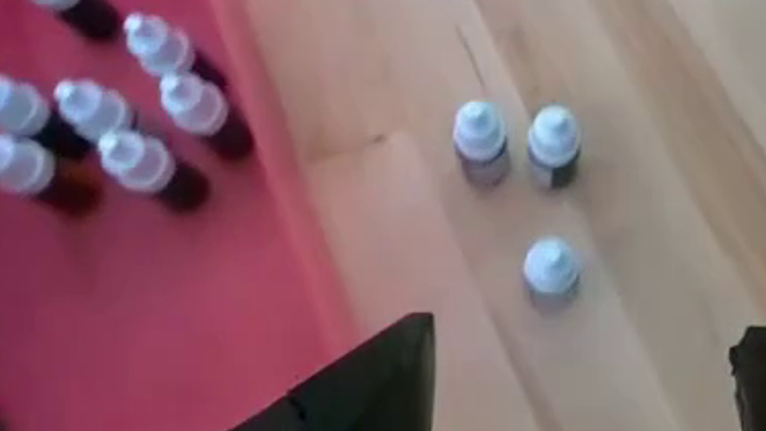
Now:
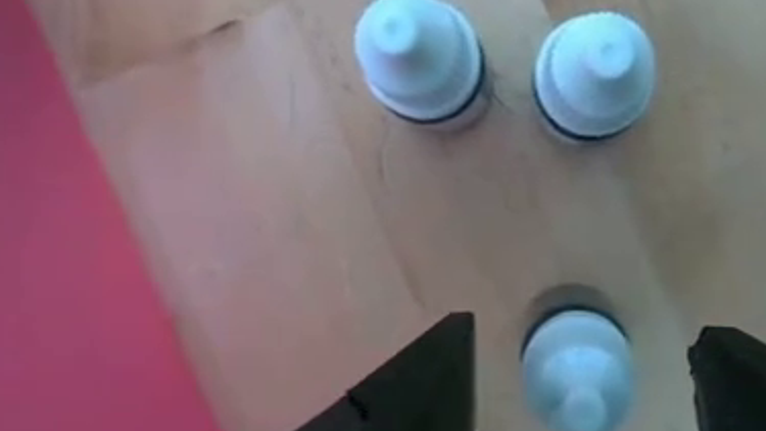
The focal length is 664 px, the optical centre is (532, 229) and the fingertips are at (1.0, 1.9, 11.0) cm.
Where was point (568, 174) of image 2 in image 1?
[550, 208]
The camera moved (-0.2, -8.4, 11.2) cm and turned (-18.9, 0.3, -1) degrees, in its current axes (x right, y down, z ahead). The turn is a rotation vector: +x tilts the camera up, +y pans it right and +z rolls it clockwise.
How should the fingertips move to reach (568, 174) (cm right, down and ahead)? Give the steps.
Match in image 1: (550, 208)
Lens distortion: small
Without the rotation = (550, 208) rotated by (18.9, -0.3, 1) degrees = (550, -22)
Parallax in y = -22 − 174 = -196 px
Pixels from centre = -22 − 229 = -251 px
Depth = (focal length × move down − pixels from centre × move ahead) / parallax = (664 × (-8.4) − (-251) × 11.2) / (-196) = (-5577.6 − (-2811.2)) / (-196) = -2766.4 / (-196) = 14.1 cm
Right of the camera = (x − centre x) × depth / focal length = (568 − 532) × 14.1 / 664 = 0.8 cm
Down from the camera = (y − centre y) × depth / focal length = (174 − 229) × 14.1 / 664 = -1.2 cm
Offset = (right, down, depth) − fingertips = (0.8, -1.2, 14.1) − (1.0, 1.9, 11.0) = (-0.2, -3.1, 3.1) cm
Between the fingers? no
